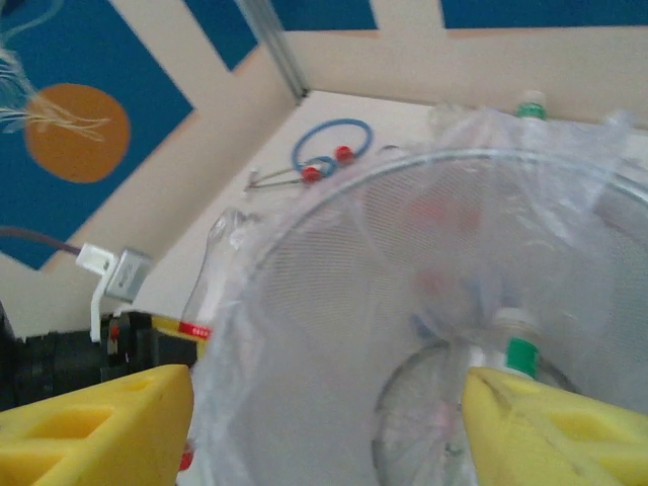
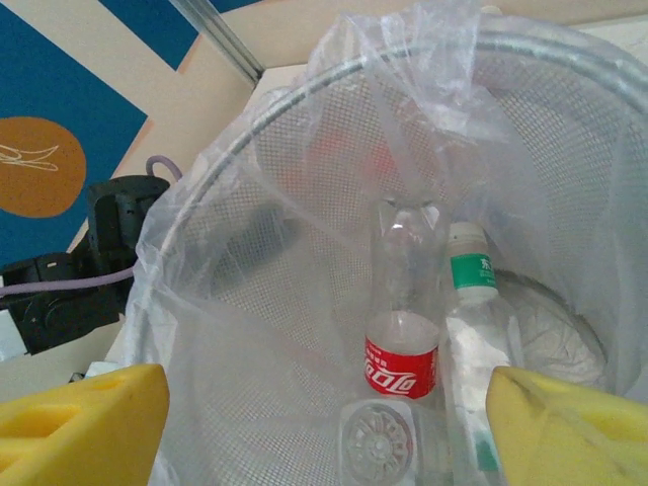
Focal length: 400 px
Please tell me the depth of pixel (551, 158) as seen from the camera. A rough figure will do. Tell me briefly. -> That's 0.20 metres.
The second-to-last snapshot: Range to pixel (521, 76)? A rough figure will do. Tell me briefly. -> About 0.59 metres from the camera.
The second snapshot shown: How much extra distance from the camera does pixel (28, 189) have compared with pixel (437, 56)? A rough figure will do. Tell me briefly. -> Around 0.45 metres deeper.
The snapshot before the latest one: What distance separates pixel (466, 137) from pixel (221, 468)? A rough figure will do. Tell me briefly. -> 0.24 metres
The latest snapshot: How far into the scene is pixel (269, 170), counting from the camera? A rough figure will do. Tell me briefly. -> About 0.25 metres.
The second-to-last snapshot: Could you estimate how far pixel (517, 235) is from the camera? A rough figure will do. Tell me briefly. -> Roughly 0.27 metres from the viewpoint.
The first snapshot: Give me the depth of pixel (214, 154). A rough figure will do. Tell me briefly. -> Maybe 0.86 metres.
